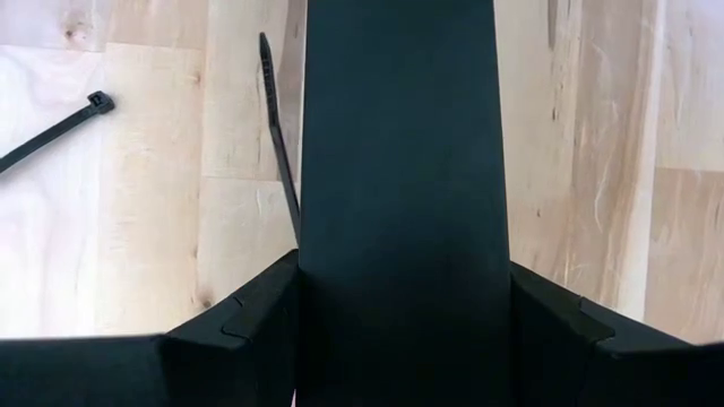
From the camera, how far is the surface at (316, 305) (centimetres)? 8.5
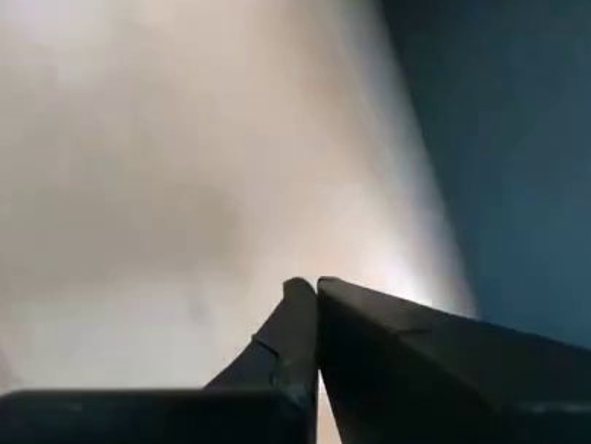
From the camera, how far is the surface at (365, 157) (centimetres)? 13.3
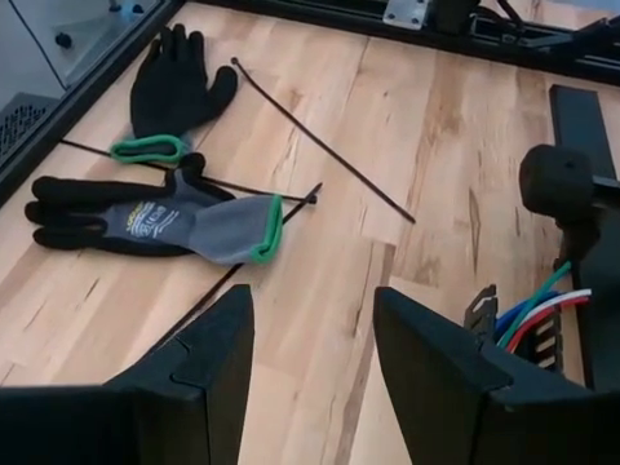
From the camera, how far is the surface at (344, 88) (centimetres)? 50.4
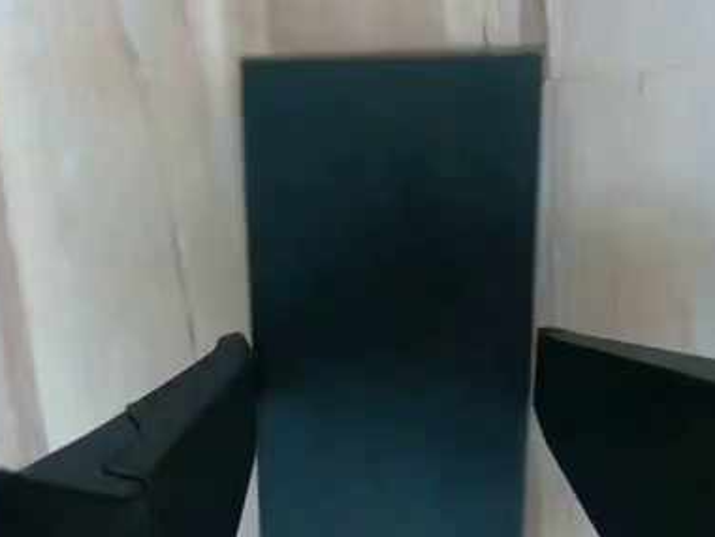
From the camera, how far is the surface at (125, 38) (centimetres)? 11.0
